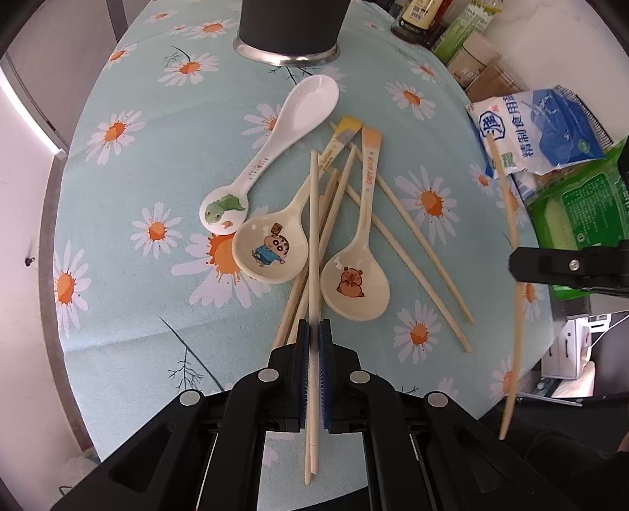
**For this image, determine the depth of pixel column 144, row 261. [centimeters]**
~13.1 cm

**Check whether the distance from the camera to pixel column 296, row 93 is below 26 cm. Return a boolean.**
true

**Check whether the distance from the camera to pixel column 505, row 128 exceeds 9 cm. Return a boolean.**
true

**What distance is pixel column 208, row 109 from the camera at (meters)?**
~0.166 m

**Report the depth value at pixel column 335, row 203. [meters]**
~0.161 m

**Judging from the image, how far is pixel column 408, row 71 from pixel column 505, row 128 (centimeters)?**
~13.7 cm

